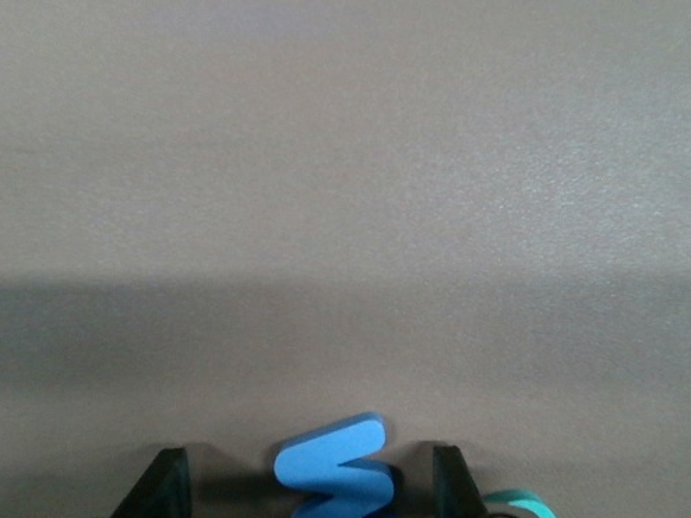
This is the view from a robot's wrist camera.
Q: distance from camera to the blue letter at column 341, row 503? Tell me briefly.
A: Roughly 14.9 cm.
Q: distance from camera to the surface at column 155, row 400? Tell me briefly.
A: Roughly 15.6 cm.
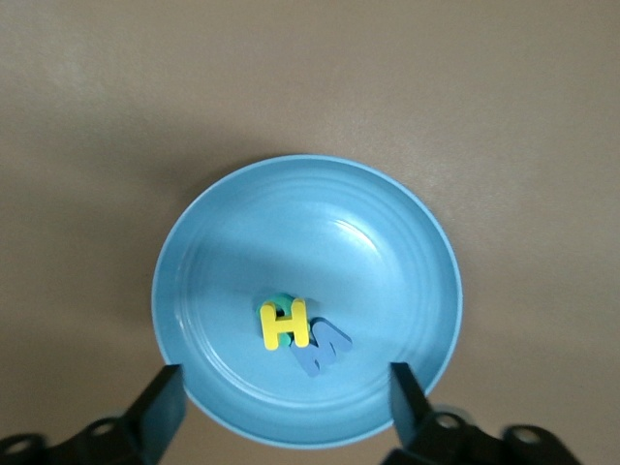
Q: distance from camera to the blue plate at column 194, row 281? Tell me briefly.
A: Roughly 24.8 cm.
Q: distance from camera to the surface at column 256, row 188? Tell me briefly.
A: Roughly 23.5 cm.
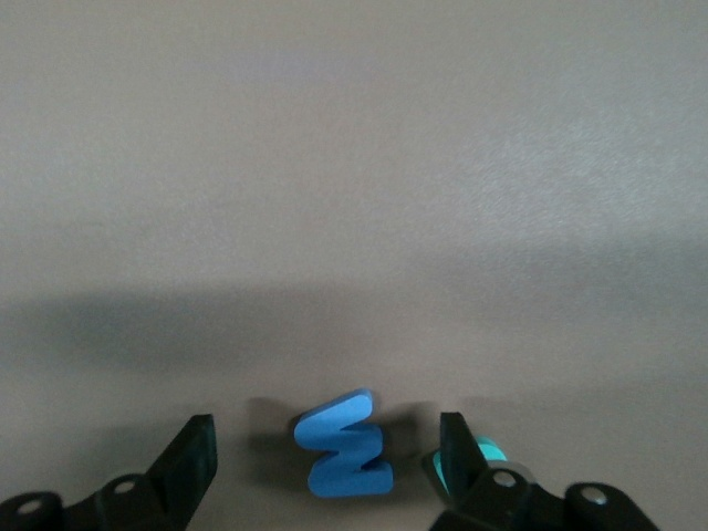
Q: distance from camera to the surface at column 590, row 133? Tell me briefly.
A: Roughly 16.3 cm.
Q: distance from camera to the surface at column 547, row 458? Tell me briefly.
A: Roughly 16.6 cm.
